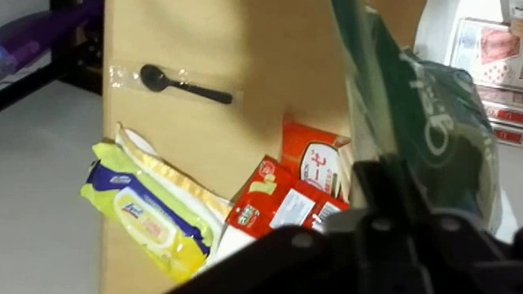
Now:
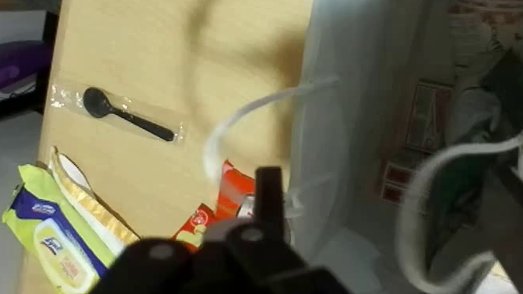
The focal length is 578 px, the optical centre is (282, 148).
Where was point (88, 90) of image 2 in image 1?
[144, 67]
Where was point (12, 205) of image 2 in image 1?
[88, 179]
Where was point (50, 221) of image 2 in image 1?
[128, 189]
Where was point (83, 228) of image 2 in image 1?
[160, 191]
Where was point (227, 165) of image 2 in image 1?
[286, 119]
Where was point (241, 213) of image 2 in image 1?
[305, 160]
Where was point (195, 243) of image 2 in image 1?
[267, 191]
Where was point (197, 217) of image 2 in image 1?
[264, 167]
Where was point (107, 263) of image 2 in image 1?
[189, 220]
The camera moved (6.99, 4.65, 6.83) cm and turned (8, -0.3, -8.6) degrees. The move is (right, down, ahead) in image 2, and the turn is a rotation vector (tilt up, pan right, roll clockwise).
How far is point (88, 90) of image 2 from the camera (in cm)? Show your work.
In image 1: (144, 67)
Lens distortion: small
With the camera's turn undone = (144, 67) rotated by (-8, 0.3, 8.6) degrees = (156, 129)
Disparity in x = 156 - 88 = 68 px
Pixels from centre = 156 - 282 = -126 px
Depth = (focal length * move right - pixels from centre * move ahead) / disparity = (578 * 6.99 - (-126) * 6.83) / 68 = (4040.22 - (-860.58)) / 68 = 4900.8 / 68 = 72.1 cm
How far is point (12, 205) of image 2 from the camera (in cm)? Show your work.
In image 1: (88, 179)
Lens distortion: small
With the camera's turn undone = (88, 179) rotated by (-8, 0.3, 8.6) degrees = (80, 231)
Disparity in x = 80 - 12 = 68 px
Pixels from centre = 80 - 282 = -202 px
Depth = (focal length * move right - pixels from centre * move ahead) / disparity = (578 * 6.99 - (-202) * 6.83) / 68 = (4040.22 - (-1379.66)) / 68 = 5419.88 / 68 = 79.7 cm
